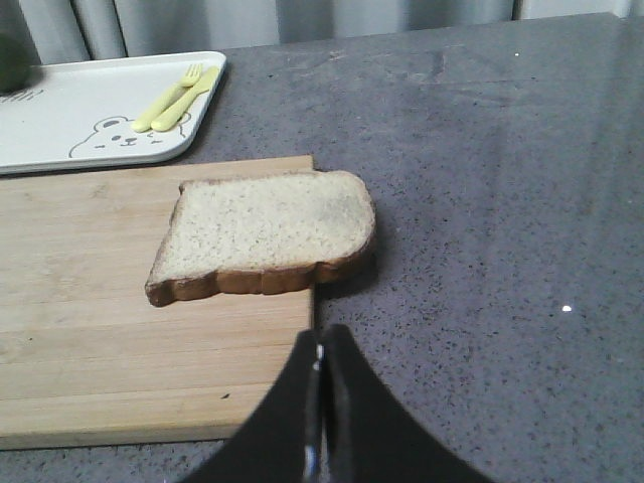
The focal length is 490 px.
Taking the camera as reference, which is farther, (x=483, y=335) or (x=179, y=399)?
(x=483, y=335)

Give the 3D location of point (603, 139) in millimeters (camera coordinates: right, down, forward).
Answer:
(240, -76, 422)

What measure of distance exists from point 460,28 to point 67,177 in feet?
1.750

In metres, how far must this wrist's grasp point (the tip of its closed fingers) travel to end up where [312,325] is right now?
0.166

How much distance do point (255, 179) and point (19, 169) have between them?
253 millimetres

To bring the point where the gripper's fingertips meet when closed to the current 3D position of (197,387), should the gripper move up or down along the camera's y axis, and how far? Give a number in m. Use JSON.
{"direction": "down", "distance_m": 0.047}

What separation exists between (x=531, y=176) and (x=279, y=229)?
210mm

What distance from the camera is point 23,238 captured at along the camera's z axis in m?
0.363

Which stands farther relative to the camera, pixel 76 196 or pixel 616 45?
pixel 616 45

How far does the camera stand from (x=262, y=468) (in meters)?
0.064

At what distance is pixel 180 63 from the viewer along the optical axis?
2.173 feet

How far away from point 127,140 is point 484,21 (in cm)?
52.1

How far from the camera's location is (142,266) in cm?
32.8

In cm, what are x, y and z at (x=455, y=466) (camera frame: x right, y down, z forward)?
(1.7, 3.0, 6.3)

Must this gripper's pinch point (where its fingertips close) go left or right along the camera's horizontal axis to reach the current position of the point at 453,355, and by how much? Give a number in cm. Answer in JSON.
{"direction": "right", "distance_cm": 6.9}

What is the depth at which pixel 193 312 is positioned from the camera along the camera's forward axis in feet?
0.953

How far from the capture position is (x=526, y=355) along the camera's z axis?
263 millimetres

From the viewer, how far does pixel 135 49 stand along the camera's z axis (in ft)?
2.394

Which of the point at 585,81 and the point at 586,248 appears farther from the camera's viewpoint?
the point at 585,81

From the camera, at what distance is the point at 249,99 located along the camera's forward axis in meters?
0.567

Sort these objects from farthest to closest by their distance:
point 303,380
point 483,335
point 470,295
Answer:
point 470,295 > point 483,335 > point 303,380

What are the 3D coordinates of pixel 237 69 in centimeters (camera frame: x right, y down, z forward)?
(-10.5, -20.7, 64.3)

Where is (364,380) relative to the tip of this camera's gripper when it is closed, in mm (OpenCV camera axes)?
(5, -5, -29)

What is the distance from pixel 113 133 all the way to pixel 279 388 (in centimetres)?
49.8

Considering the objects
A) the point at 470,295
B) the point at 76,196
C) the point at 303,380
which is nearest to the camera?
the point at 303,380

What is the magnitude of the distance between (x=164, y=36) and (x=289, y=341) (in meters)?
0.626

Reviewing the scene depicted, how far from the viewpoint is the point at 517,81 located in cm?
53.2
